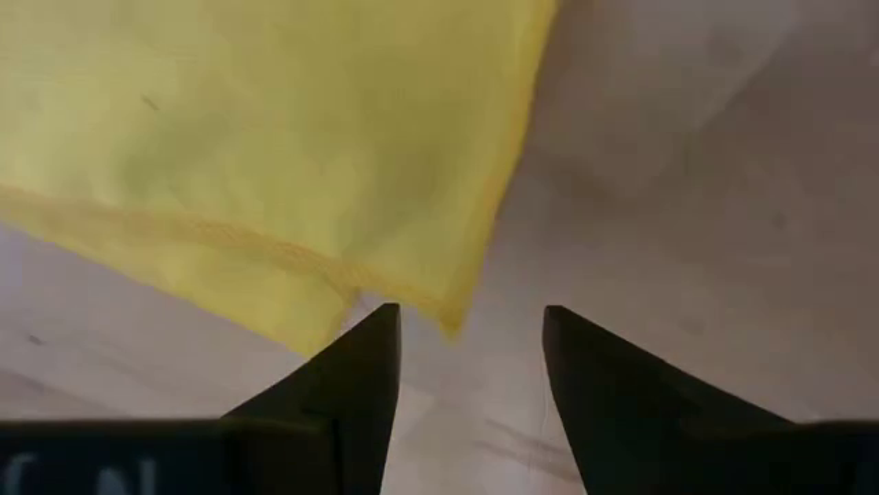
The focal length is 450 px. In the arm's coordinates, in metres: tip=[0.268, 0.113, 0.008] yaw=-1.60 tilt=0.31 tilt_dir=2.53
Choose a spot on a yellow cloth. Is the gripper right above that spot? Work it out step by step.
Yellow cloth: pixel (261, 145)
Where the gripper would land: (486, 277)
Error right in the image ≈ -0.057 m
Error up in the image ≈ 0.035 m
Image right, in the arm's axes = (cos(yaw), sin(yaw)) = (cos(-1.60), sin(-1.60)) = (-0.029, -1.000)
Image up, in the arm's axes = (-sin(yaw), cos(yaw)) = (1.000, -0.029)
Move = error right * image right + error up * image up = -0.057 * (-0.029, -1.000) + 0.035 * (1.000, -0.029) = (0.037, 0.056) m
Target = tip + move = (0.268, 0.113) + (0.037, 0.056) = (0.305, 0.169) m
Distance to move = sqrt(0.037^2 + 0.056^2) = 0.067 m
Lined up (within 0.02 m)? 0.067 >= 0.02, so no
